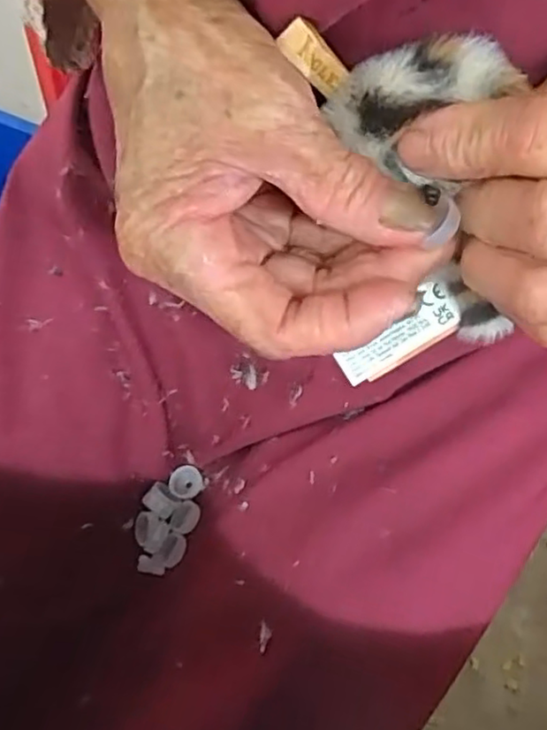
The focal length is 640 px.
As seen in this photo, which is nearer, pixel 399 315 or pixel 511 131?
pixel 511 131

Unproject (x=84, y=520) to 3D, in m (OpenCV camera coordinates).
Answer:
(-0.088, 0.073, 0.311)

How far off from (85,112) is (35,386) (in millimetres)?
138

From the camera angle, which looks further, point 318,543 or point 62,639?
point 62,639

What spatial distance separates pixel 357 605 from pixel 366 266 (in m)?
0.133

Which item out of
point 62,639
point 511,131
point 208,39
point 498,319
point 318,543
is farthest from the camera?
point 62,639

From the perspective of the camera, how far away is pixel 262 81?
164 millimetres

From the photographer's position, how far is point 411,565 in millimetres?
250

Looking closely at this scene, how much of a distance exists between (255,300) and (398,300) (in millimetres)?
40

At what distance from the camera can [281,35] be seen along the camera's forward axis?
6.91 inches

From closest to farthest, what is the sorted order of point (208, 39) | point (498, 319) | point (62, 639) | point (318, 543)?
point (208, 39)
point (498, 319)
point (318, 543)
point (62, 639)

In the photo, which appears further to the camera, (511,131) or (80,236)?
(80,236)

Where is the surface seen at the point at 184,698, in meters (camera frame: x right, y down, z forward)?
(-0.034, 0.131, 0.258)

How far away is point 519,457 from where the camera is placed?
0.262m

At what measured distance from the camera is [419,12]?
0.171 m

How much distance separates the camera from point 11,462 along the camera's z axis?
0.296 m

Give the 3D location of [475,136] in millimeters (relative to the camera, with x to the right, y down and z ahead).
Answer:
(51, -57, 154)

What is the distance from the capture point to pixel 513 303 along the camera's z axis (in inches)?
6.40

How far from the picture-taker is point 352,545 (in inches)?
9.94

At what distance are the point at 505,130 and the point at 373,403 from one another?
0.144 metres

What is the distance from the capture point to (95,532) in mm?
313

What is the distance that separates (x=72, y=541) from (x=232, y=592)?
8.6 cm

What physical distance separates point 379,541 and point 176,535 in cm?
11.3
